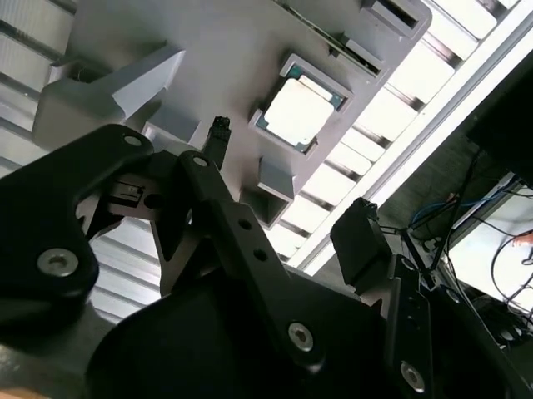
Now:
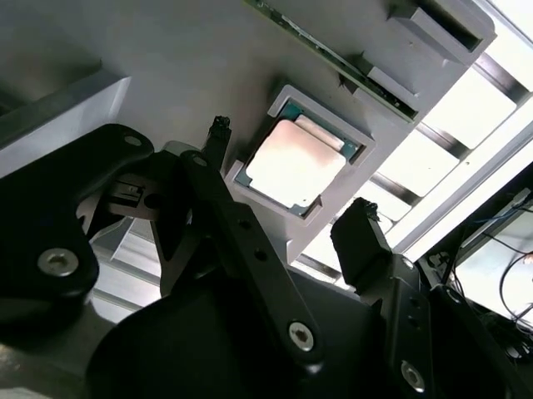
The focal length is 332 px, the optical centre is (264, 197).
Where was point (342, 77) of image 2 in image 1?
[330, 48]
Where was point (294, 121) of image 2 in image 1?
[298, 80]
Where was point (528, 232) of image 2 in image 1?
[516, 215]
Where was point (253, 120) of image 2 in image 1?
[269, 80]
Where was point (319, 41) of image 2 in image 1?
[314, 24]
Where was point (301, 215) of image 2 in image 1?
[303, 152]
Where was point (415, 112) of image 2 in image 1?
[379, 70]
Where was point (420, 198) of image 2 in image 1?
[391, 142]
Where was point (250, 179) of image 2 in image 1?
[267, 123]
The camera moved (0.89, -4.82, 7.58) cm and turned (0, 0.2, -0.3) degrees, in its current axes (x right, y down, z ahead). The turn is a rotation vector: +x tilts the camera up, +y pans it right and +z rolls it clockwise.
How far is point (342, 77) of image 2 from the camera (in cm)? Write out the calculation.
Match in image 1: (330, 48)
Lens distortion: small
With the camera's turn undone = (330, 48) rotated by (0, -0.2, 0.3) degrees = (330, 48)
Disparity in y = 48 - 77 = -29 px
Pixels from centre = 48 - 197 = -149 px
Depth = (focal length * move down - pixels from centre * move ahead) / disparity = (332 * (-4.82) - (-149) * 7.58) / (-29) = (-1600.24 - (-1129.42)) / (-29) = -470.82 / (-29) = 16.2 cm
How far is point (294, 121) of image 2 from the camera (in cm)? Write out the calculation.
Match in image 1: (298, 80)
Lens distortion: small
With the camera's turn undone = (298, 80) rotated by (0, -0.2, 0.3) degrees = (297, 80)
Disparity in y = 80 - 121 = -41 px
Pixels from centre = 80 - 197 = -117 px
Depth = (focal length * move down - pixels from centre * move ahead) / disparity = (332 * (-4.82) - (-117) * 7.58) / (-41) = (-1600.24 - (-886.86)) / (-41) = -713.38 / (-41) = 17.4 cm
